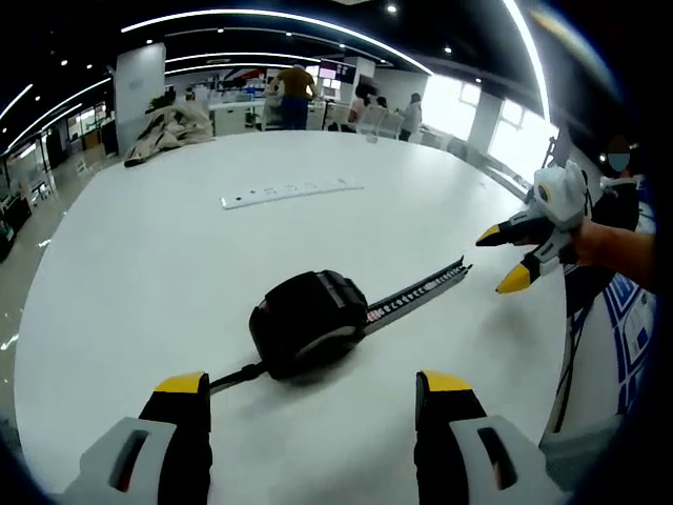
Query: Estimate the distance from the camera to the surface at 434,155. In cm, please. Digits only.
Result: 112
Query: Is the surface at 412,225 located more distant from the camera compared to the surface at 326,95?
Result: no
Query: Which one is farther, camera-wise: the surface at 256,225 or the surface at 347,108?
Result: surface at 347,108
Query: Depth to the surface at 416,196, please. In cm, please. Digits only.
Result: 51
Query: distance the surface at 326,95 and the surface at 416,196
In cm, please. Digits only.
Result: 339
